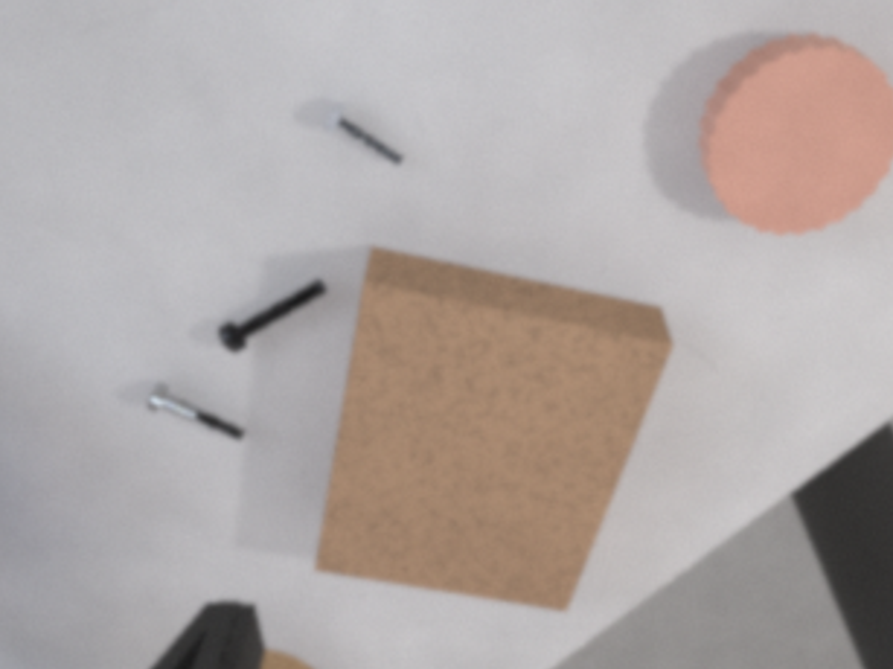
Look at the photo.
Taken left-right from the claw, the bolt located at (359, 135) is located 6 centimetres left.
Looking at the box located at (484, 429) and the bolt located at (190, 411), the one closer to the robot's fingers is the box.
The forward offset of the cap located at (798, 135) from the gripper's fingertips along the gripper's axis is 21 centimetres.
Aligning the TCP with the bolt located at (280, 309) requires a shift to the left.
